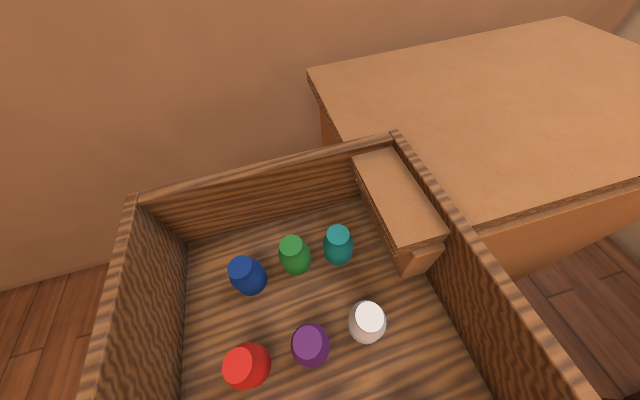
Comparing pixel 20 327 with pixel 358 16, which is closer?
pixel 358 16

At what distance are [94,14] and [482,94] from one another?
900 millimetres

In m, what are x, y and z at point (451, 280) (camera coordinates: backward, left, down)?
(-0.364, -0.200, 0.122)

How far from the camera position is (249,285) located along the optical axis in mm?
398

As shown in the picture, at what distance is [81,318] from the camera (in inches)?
45.26

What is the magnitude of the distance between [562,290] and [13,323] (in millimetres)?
2590

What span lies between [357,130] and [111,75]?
0.705 metres

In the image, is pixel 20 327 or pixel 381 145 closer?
pixel 381 145

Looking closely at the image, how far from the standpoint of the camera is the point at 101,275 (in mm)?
1270

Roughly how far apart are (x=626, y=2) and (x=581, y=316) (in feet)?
4.148

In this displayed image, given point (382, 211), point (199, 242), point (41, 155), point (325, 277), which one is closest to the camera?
point (382, 211)

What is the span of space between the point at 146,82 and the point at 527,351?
3.234 feet

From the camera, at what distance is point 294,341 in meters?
0.324

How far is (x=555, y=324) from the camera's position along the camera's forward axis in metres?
1.013

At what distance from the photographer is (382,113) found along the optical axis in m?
0.497

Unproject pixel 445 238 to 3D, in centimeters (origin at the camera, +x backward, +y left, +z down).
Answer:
(-35.0, -18.4, 5.6)

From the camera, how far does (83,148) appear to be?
0.792 meters

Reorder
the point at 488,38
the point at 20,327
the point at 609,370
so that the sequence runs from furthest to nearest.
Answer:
the point at 20,327
the point at 609,370
the point at 488,38

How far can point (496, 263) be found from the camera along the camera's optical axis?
28.8 cm

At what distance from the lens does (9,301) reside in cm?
122.0

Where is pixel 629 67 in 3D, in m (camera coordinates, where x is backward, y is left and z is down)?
(-0.537, -0.695, -0.297)

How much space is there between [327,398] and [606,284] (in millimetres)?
1497
